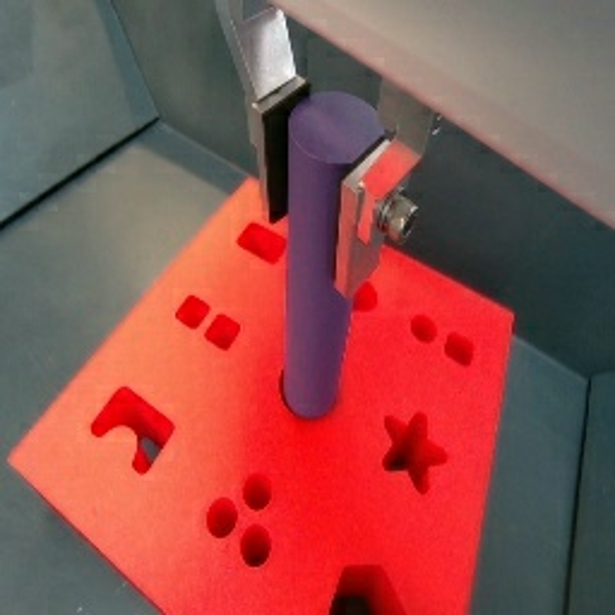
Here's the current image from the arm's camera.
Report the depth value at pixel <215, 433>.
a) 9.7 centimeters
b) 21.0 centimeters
b

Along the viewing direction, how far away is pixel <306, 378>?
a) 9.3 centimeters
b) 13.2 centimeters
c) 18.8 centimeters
c

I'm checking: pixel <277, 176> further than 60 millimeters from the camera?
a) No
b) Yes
b

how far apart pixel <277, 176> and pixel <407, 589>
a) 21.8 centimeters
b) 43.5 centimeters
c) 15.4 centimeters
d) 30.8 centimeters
c

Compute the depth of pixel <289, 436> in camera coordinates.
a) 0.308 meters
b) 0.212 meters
b

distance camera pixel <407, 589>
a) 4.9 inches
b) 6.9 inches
b

